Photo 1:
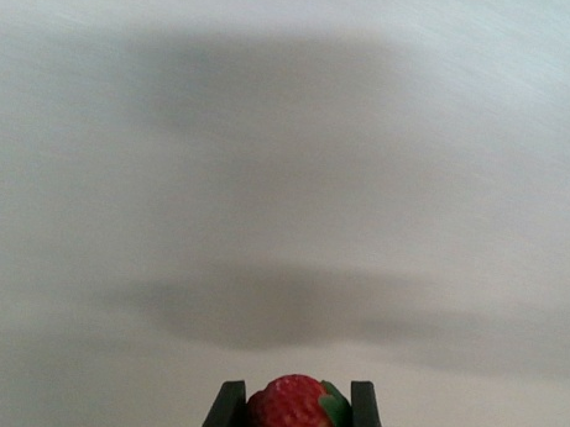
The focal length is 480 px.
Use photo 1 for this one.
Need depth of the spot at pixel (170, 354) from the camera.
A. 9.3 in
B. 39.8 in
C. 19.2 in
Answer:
A. 9.3 in
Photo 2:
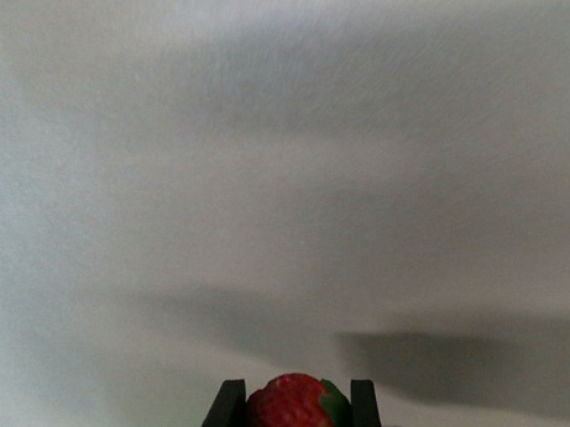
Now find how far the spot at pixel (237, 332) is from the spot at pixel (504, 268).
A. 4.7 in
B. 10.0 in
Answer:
A. 4.7 in
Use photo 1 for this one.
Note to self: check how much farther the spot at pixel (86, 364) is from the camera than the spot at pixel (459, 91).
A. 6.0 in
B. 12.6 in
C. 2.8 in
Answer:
C. 2.8 in
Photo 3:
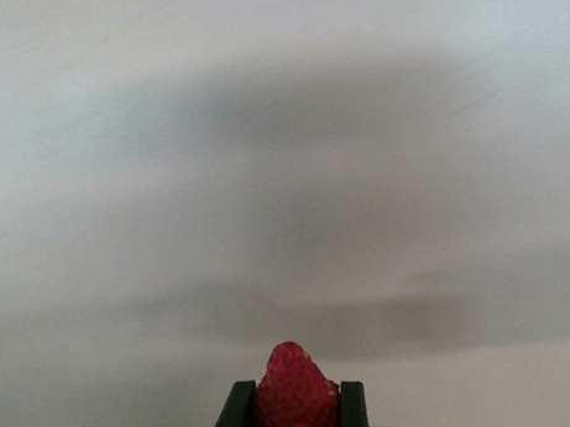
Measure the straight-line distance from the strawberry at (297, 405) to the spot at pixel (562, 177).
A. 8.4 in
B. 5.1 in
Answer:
B. 5.1 in
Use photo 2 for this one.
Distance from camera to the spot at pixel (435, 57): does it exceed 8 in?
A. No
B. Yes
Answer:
A. No
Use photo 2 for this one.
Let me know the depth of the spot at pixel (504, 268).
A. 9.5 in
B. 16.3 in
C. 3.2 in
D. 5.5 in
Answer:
D. 5.5 in
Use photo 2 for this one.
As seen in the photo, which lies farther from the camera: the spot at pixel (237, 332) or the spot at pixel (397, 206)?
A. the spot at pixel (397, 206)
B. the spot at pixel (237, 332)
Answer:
B. the spot at pixel (237, 332)
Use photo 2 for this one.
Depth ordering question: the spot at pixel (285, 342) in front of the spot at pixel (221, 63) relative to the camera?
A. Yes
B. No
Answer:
B. No
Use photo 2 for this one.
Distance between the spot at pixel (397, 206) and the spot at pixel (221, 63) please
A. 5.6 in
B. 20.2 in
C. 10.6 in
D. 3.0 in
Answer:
D. 3.0 in
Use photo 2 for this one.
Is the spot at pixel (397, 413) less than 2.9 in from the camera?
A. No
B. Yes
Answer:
A. No
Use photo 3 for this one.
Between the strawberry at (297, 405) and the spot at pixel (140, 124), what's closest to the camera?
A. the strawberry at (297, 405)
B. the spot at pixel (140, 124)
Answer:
A. the strawberry at (297, 405)
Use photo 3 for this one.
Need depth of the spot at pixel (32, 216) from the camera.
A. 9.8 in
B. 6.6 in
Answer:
A. 9.8 in
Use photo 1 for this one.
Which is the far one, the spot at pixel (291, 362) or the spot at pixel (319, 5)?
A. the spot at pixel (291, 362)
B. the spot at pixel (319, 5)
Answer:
A. the spot at pixel (291, 362)
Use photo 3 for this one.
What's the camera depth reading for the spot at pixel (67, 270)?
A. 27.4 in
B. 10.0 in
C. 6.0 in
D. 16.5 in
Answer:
B. 10.0 in
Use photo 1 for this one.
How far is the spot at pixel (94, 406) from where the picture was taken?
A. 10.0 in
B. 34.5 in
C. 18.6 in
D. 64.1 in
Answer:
A. 10.0 in
